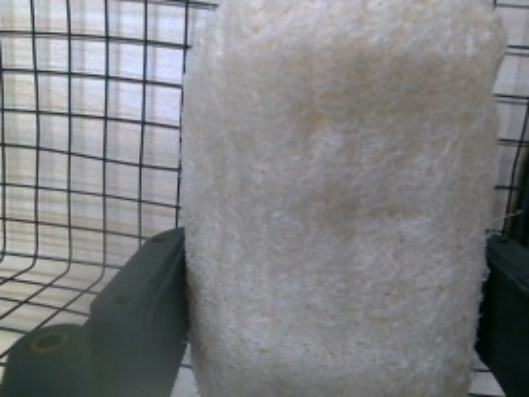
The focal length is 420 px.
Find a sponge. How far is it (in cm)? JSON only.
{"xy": [340, 161], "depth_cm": 5.8}
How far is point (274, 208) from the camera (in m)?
0.061
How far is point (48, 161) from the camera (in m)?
0.145
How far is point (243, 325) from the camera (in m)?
0.070
